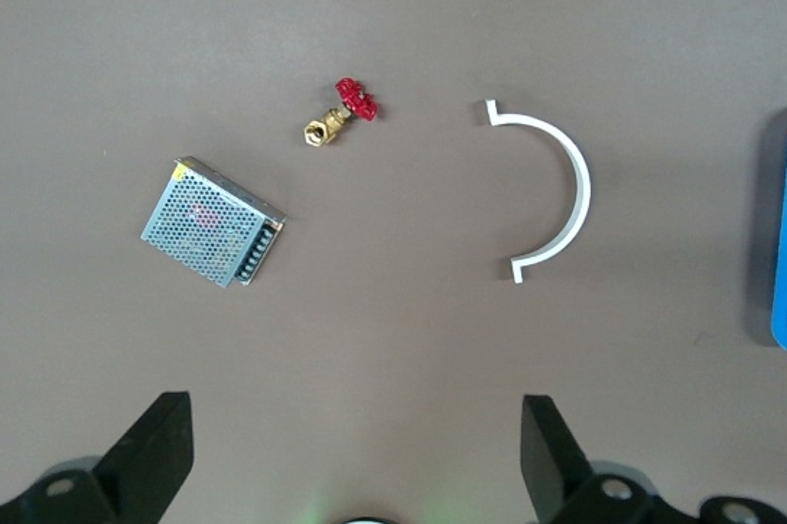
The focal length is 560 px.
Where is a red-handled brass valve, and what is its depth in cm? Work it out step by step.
Location: (360, 103)
Endpoints: (311, 145), (365, 90)
Size in the image = sqrt((365 - 311)^2 + (145 - 90)^2) = 77 px
Real size: about 7.8 cm
Distance = focal length * real size / size in the image = 560 * 7.8 / 77 = 56.7 cm
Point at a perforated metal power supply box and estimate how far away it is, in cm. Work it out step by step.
Location: (208, 223)
Endpoints: (162, 195), (264, 256)
Size in the image = sqrt((264 - 162)^2 + (256 - 195)^2) = 119 px
Real size: about 12.6 cm
Distance = focal length * real size / size in the image = 560 * 12.6 / 119 = 59.3 cm
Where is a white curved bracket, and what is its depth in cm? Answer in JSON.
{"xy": [497, 120], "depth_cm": 57.6}
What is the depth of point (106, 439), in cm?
71.8
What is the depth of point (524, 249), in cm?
62.2
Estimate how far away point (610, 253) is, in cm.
61.7
